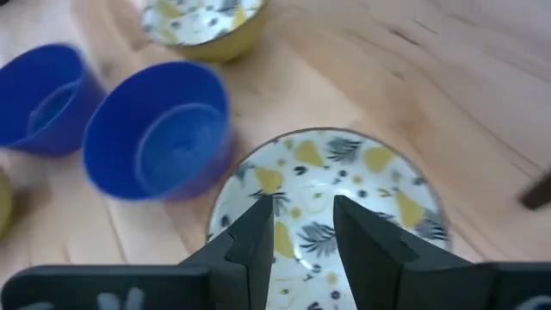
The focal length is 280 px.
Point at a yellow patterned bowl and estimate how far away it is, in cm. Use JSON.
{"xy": [211, 28], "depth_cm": 29.2}
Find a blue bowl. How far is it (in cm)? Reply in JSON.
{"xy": [52, 91], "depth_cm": 30.7}
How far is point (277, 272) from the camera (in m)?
0.18
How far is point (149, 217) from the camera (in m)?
0.23
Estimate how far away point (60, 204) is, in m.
0.25
